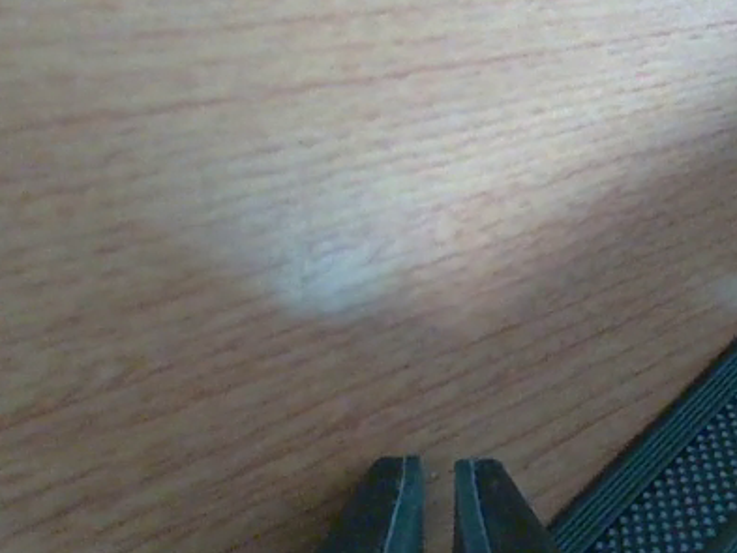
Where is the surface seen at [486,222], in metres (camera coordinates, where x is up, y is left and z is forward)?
(0.007, -0.015, 0.092)

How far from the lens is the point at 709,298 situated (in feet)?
0.424

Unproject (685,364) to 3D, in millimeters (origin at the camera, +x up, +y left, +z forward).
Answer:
(-16, -58, 131)

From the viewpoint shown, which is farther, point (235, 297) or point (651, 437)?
point (651, 437)

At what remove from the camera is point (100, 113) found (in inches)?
2.48

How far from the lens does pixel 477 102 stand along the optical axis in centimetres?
8.5

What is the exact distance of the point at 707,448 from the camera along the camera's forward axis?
4.86 inches

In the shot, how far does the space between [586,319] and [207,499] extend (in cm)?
6.0

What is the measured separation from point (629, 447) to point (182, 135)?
97 millimetres

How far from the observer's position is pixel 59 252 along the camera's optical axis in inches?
2.55

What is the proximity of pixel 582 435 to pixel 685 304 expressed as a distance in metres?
0.030

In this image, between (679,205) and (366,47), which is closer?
(366,47)

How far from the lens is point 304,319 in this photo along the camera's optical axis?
0.266 feet

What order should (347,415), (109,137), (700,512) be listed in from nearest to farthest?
(109,137), (347,415), (700,512)

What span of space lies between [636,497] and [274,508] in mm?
65

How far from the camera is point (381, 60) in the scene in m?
0.076

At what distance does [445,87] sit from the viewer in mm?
82

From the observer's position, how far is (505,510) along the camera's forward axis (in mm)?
75

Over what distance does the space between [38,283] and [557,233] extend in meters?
0.065

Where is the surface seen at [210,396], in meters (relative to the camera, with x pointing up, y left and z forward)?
(-0.012, 0.016, 0.078)

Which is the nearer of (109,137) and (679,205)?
(109,137)

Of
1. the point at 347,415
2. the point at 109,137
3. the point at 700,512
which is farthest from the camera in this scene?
the point at 700,512
